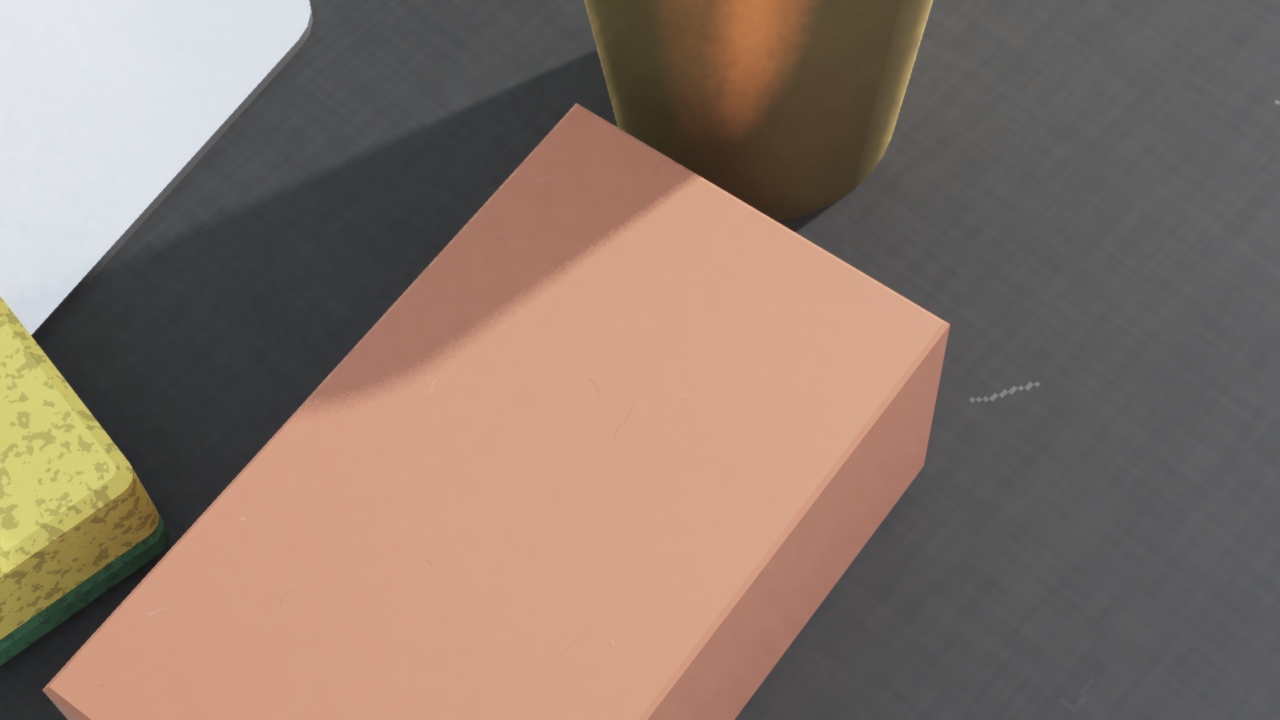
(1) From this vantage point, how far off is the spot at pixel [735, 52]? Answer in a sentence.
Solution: The spot at pixel [735, 52] sits 30.7 centimetres from the camera.
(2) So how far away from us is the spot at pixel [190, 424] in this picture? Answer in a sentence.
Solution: The distance from the camera to the spot at pixel [190, 424] is 34.4 centimetres.
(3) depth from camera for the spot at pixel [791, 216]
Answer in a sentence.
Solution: In camera coordinates, the spot at pixel [791, 216] has a depth of 35.8 centimetres.
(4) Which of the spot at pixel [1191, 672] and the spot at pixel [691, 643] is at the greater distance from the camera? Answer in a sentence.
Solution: Comparing the spot at pixel [1191, 672] with the spot at pixel [691, 643], the object at greater depth is the spot at pixel [1191, 672].
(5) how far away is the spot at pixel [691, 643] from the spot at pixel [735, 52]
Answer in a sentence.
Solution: The segment joining the spot at pixel [735, 52] and the spot at pixel [691, 643] has a length of 9.1 centimetres.
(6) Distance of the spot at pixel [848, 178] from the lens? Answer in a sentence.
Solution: The camera's distance to the spot at pixel [848, 178] comes out to 35.5 centimetres.
